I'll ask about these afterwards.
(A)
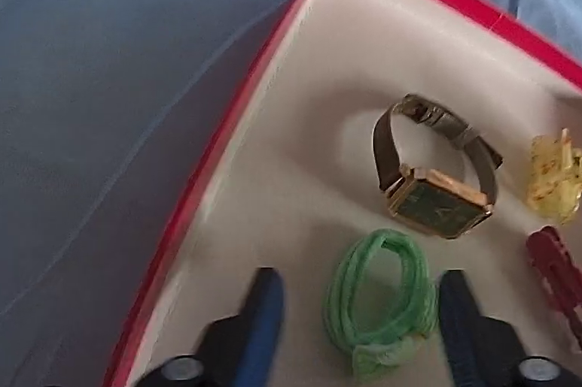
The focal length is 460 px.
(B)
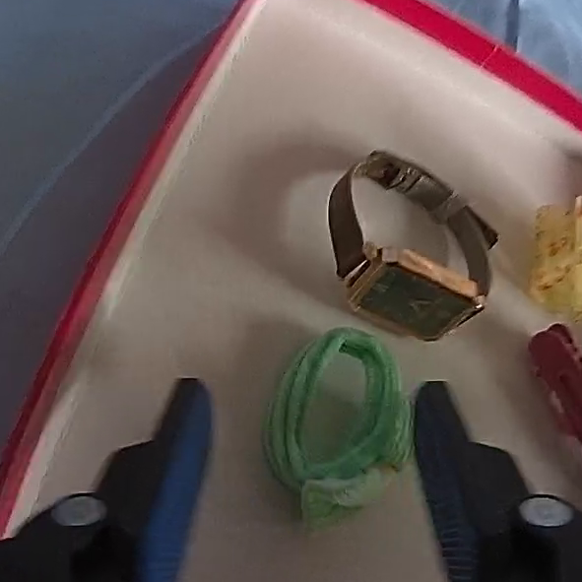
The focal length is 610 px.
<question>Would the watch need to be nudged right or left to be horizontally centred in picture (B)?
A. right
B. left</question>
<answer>B</answer>
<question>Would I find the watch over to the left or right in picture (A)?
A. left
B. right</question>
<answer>B</answer>
